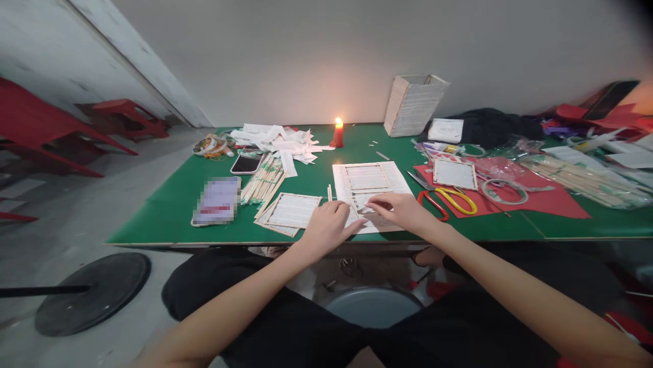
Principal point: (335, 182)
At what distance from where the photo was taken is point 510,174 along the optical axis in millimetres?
412

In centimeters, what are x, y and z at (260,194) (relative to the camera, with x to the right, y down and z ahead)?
(-18.5, 3.8, 39.7)

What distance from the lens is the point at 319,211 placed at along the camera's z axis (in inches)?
12.07

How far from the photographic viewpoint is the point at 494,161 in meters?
0.424

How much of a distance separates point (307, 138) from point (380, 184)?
341mm

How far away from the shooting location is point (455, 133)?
0.524 metres

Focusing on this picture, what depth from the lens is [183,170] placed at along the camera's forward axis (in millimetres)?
467

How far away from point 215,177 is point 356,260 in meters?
0.898

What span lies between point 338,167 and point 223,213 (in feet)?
1.034

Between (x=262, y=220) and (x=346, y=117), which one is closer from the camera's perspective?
(x=262, y=220)

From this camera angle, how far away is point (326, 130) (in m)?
0.623

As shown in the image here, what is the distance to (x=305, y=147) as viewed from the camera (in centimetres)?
54.1

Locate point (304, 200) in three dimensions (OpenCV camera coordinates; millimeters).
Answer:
(-75, 55, 382)

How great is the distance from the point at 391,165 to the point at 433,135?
237 mm

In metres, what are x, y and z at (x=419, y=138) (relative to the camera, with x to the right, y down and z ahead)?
(0.300, -0.208, 0.574)

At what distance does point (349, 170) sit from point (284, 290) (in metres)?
0.448

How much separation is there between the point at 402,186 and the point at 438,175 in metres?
0.114

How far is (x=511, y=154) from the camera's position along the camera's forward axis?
512 millimetres

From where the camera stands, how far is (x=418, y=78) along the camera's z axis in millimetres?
512
